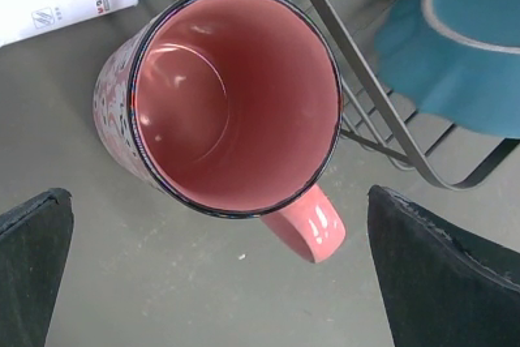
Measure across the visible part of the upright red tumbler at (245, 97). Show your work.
Real span ≈ 8.5 cm
Endpoints: (198, 210), (286, 1)
Span in pixels = √((286 - 198)² + (210 - 1)²) = 227 px
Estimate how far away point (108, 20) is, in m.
0.29
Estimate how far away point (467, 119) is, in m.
0.25
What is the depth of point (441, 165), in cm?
36.9
